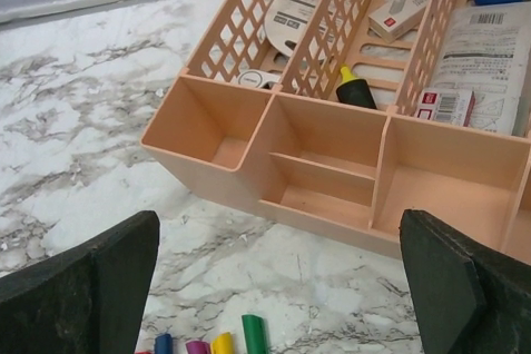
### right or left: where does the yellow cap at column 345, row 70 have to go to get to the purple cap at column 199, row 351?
Left.

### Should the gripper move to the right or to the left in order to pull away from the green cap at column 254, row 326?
Right.

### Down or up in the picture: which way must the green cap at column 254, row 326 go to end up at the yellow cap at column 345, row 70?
Up.

